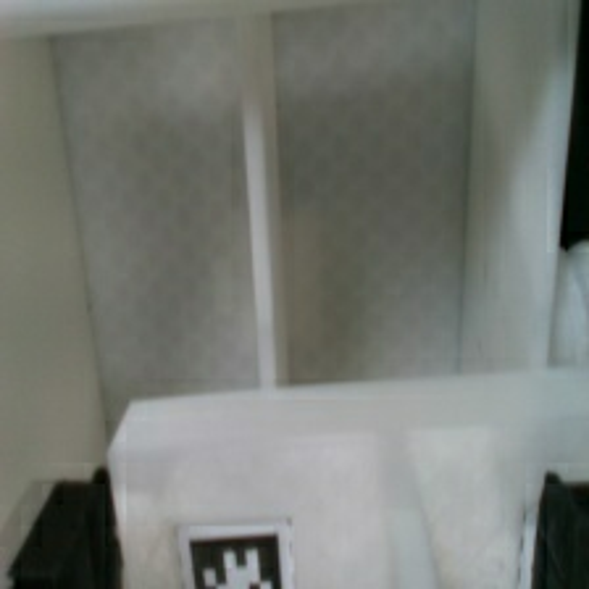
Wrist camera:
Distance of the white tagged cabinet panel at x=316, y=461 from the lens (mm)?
approx. 86 millimeters
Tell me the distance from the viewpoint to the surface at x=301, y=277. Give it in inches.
approx. 5.4 inches
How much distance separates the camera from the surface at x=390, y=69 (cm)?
approx. 12.3 centimeters
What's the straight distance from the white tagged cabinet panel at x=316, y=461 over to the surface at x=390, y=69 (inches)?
approx. 2.8 inches
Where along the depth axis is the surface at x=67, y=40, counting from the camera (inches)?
approx. 4.9 inches
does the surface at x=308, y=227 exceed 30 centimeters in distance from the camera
nope
